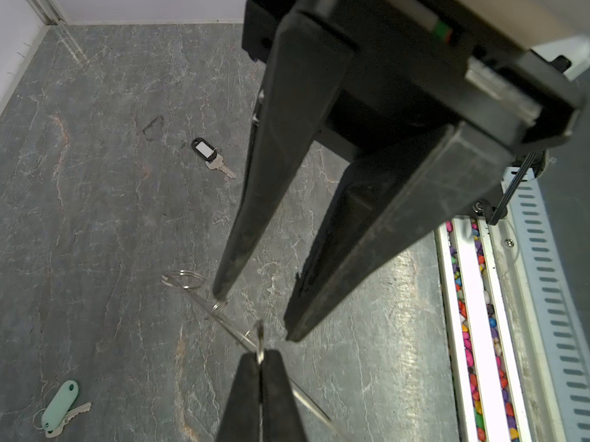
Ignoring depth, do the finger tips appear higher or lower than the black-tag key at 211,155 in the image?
Lower

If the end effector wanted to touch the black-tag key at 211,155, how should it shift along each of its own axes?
0.064m to the left, then 0.051m down, then 0.362m forward

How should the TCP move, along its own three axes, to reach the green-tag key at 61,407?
0.218m to the left, then 0.253m down, then 0.135m forward

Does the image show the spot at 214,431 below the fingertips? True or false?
True

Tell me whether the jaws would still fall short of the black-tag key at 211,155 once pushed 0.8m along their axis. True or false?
False

